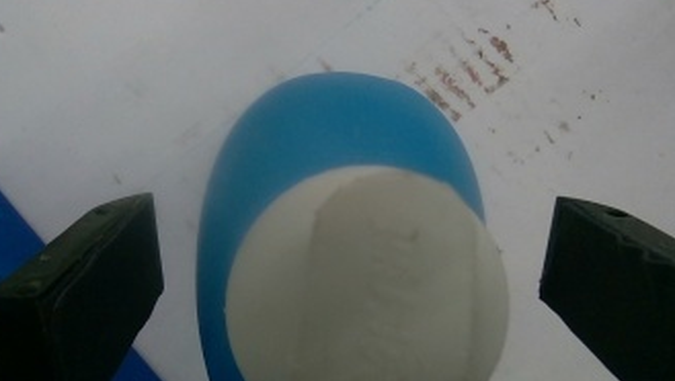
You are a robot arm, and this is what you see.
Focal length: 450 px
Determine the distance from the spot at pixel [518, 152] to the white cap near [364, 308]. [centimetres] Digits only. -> 22.8
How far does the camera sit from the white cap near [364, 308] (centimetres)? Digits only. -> 4.3
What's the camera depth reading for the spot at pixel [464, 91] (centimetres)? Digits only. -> 24.4
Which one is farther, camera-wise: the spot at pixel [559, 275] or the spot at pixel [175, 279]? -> spot at pixel [175, 279]
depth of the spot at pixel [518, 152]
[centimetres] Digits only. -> 24.7
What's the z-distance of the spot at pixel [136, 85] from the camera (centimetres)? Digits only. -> 22.7
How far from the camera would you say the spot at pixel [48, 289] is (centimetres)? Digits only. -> 5.9
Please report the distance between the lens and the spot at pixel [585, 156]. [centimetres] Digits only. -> 25.1
